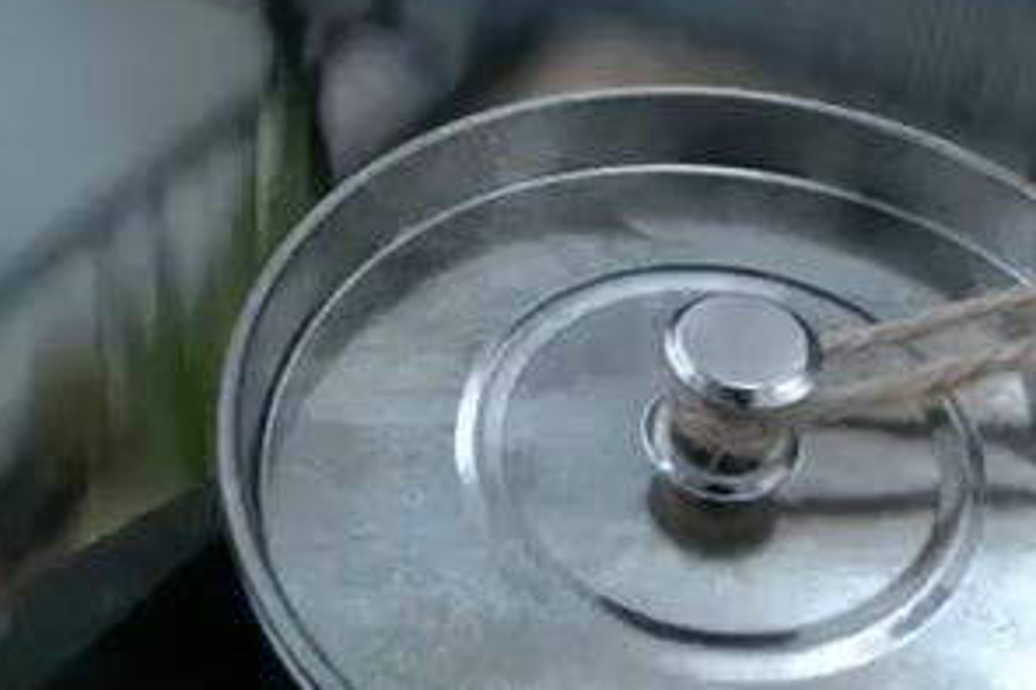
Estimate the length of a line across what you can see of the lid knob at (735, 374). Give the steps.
True size ≈ 1.6 cm
Opposite edges: (709, 497), (753, 295)
Size in the image = sqrt((753 - 709)^2 + (497 - 295)^2) = 207 px
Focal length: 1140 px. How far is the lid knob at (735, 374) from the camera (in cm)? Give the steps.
Depth = focal length * true size / size in the image = 1140 * 1.6 / 207 = 8.8 cm
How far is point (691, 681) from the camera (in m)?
0.075
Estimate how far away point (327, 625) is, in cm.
7.8
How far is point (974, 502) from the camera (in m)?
0.087
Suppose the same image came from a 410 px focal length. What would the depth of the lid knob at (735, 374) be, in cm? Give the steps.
Depth = focal length * true size / size in the image = 410 * 1.6 / 207 = 3.2 cm
